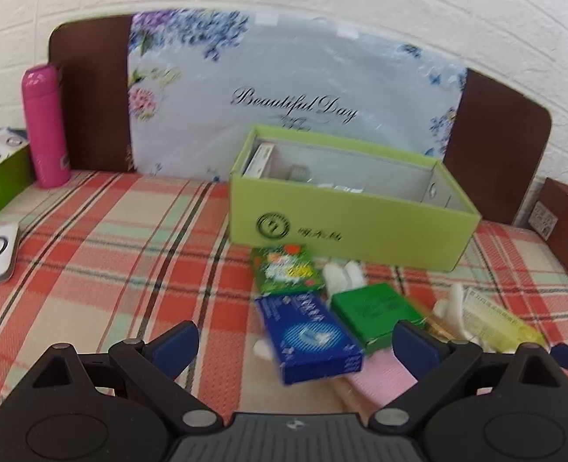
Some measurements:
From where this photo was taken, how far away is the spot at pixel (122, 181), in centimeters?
44.9

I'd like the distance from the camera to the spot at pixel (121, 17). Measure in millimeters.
347

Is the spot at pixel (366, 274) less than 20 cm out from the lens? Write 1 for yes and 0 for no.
0

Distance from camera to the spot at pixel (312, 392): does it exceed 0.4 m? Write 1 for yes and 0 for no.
0

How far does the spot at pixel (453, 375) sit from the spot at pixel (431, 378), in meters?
0.007

